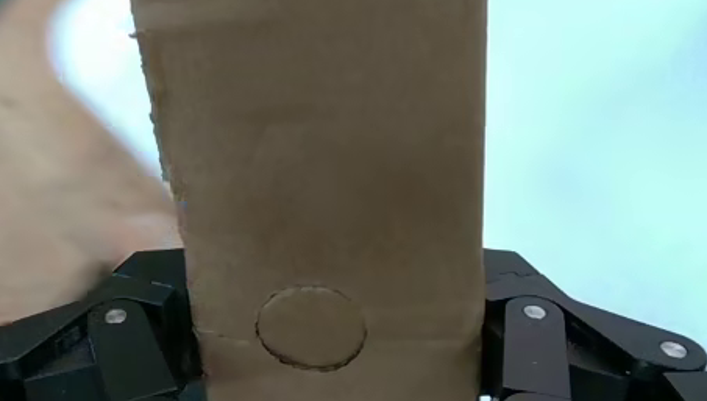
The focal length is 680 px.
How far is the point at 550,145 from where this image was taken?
523 millimetres

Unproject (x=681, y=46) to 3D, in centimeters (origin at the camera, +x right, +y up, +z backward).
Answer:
(23.3, 11.1, -51.7)

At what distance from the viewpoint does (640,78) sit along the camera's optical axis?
1.702ft

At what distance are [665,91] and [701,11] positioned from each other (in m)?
0.061

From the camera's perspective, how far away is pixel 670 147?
1.709ft

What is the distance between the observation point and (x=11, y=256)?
1.902ft

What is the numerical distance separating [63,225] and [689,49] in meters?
0.519

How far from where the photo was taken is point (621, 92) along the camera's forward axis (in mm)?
519

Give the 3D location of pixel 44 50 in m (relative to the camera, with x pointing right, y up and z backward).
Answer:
(-0.273, 0.133, -0.574)

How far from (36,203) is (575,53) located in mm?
461

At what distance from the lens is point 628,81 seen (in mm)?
519

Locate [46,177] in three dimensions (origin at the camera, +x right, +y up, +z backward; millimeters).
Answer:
(-274, 21, -579)

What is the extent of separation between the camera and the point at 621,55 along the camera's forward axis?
0.518 m

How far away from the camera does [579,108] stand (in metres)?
0.521

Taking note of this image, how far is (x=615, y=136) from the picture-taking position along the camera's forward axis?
521mm
